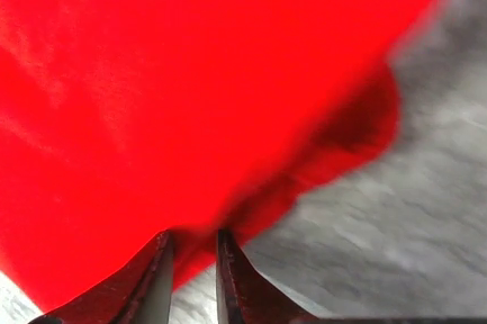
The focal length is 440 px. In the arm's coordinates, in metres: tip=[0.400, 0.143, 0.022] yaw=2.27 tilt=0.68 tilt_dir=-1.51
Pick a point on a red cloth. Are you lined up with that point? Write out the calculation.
Red cloth: at (96, 84)
Going straight down, the gripper lands at: (194, 240)
Error right in the image ≈ -0.033 m
Error up in the image ≈ 0.050 m
Image right, in the arm's axes = (cos(yaw), sin(yaw)) = (cos(2.27), sin(2.27)) = (-0.644, 0.765)
Image up, in the arm's axes = (-sin(yaw), cos(yaw)) = (-0.765, -0.644)
Move = error right · image right + error up · image up = -0.033 · (-0.644, 0.765) + 0.050 · (-0.765, -0.644) = (-0.017, -0.057) m
New position = tip + move = (0.400, 0.143) + (-0.017, -0.057) = (0.383, 0.086) m
Length of the move = √((-0.017)² + (-0.057)²) = 0.059 m
Lined up (within 0.02 m)? 0.059 ≥ 0.02, so no
